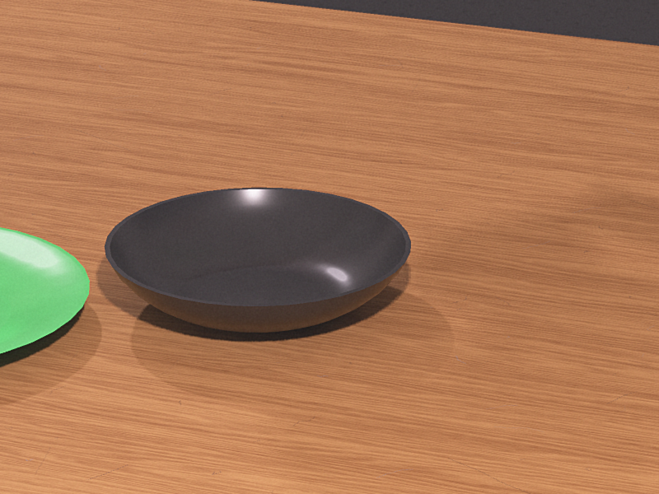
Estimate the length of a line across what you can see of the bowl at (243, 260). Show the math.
Real span ≈ 16.3 cm
Edges: (108, 260), (405, 260)
Span in the image = 405 − 108 = 297 px
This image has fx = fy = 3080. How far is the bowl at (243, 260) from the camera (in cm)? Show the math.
Depth = focal length × real span ÷ span in the image = 3080 × 16.3 ÷ 297 = 169.0 cm
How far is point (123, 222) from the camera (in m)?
1.731
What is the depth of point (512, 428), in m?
1.571
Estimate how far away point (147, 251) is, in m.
1.735
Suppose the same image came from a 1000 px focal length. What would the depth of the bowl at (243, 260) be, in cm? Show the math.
Depth = focal length × real span ÷ span in the image = 1000 × 16.3 ÷ 297 = 54.9 cm
